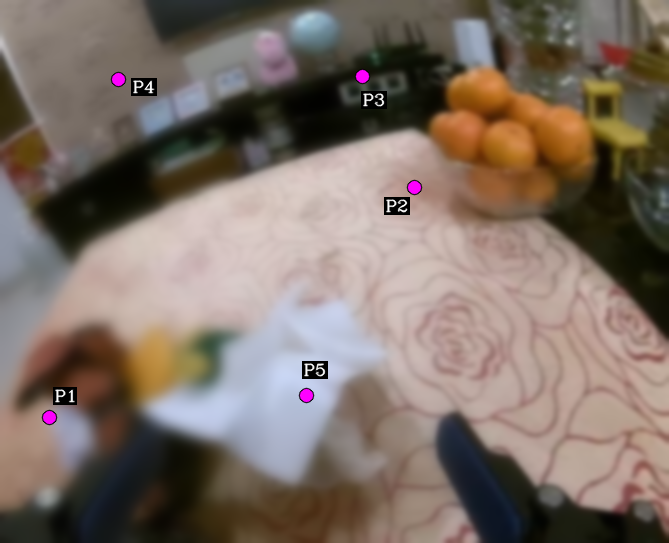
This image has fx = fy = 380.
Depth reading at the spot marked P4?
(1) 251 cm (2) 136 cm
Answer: 2
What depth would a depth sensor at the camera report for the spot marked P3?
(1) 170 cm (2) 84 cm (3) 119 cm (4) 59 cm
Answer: 3
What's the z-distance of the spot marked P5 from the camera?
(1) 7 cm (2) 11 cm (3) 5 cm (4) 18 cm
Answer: 4
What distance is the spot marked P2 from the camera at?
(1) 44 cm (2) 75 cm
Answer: 1
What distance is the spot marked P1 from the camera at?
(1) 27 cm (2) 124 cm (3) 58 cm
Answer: 1
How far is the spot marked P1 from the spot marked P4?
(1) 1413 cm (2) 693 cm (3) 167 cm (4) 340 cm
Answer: 3
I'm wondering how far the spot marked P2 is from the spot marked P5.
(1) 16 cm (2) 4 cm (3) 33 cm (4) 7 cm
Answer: 3
